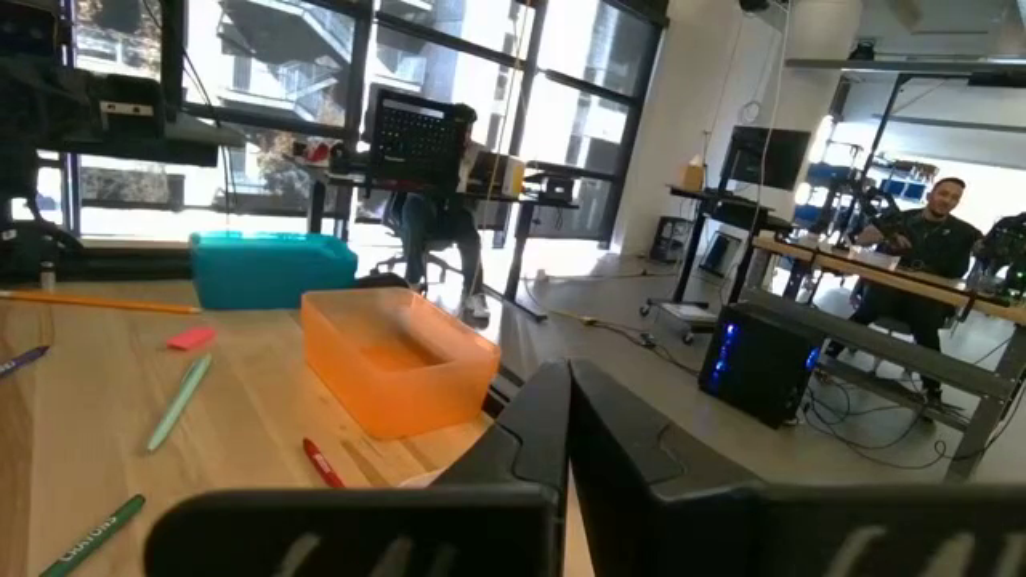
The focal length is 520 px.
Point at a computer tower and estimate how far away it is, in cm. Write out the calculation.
Position in the image: (763, 353)
Edge pixels: (710, 343), (805, 385)
Size in the image = sqrt((805 - 710)^2 + (385 - 343)^2) = 104 px
Actual size: about 50.0 cm
Distance from the camera = focal length * actual size / size in the image = 520 * 50.0 / 104 = 250.0 cm
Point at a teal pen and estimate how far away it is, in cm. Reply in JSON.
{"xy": [194, 375], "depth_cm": 45.1}
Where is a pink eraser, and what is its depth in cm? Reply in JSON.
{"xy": [194, 337], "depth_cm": 52.0}
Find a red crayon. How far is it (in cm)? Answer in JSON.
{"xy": [323, 465], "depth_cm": 37.3}
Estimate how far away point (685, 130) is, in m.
5.07
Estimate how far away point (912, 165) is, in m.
4.41
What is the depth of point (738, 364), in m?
2.72
